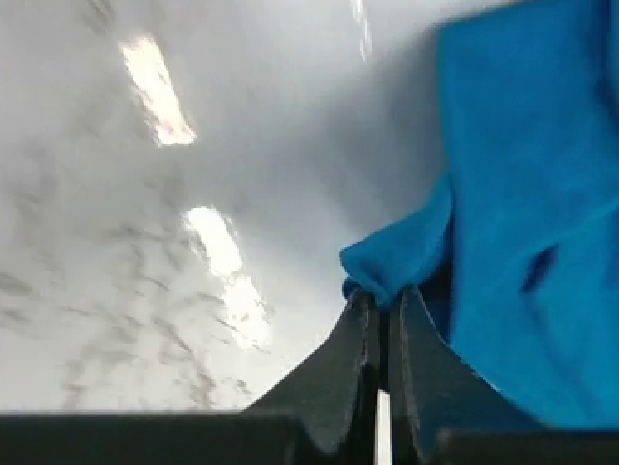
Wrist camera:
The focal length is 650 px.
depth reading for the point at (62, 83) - 6.7 in
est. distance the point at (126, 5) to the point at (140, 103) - 1.0 in
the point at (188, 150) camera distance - 7.5 in
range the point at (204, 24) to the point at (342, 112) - 2.0 in
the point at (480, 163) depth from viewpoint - 9.2 in
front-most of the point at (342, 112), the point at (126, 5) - the point at (126, 5)
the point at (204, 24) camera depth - 7.2 in
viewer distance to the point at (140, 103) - 7.1 in
